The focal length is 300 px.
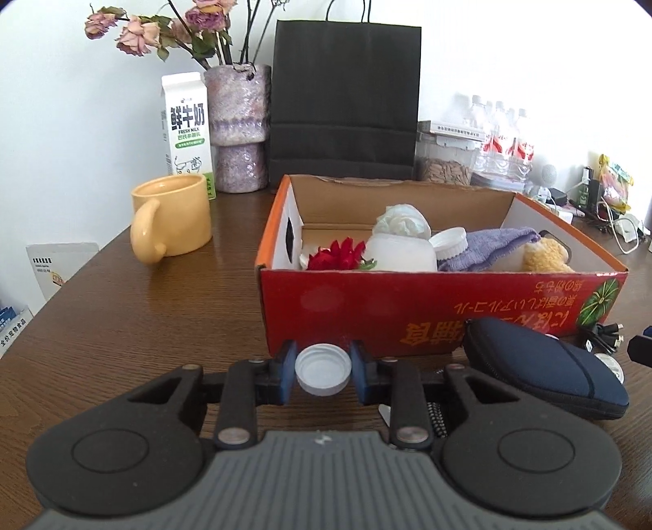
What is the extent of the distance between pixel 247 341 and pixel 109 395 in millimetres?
109

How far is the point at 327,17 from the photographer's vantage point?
16.96 inches

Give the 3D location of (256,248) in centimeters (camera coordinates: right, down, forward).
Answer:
(-7.5, -2.7, 33.6)

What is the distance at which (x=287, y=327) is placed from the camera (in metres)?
0.177

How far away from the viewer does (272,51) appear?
0.467 meters

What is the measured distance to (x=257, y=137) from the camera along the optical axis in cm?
47.9

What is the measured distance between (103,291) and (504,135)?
735mm

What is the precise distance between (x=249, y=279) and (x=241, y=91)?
1.138 feet

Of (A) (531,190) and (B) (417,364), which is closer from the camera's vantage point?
(B) (417,364)

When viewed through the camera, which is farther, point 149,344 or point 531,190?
point 531,190

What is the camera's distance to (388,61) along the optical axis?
41.0 centimetres

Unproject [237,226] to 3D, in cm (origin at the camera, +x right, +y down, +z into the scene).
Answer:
(-11.6, -6.3, 39.6)

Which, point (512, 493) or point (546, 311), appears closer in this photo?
point (512, 493)

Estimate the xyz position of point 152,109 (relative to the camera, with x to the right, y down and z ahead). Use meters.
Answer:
(-0.381, -0.361, 0.527)

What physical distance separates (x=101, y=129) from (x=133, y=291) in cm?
58.7

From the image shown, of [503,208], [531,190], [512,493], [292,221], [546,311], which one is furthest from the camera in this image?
[531,190]

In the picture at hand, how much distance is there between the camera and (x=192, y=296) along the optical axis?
25.4 cm

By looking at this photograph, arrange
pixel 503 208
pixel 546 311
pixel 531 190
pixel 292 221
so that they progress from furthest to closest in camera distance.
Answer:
1. pixel 531 190
2. pixel 503 208
3. pixel 292 221
4. pixel 546 311

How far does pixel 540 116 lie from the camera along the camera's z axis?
1.715 ft

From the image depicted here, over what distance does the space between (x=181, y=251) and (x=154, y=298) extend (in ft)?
0.281

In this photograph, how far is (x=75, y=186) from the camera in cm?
60.5

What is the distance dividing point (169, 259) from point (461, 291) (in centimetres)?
29.3

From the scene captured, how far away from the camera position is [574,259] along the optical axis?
0.252m
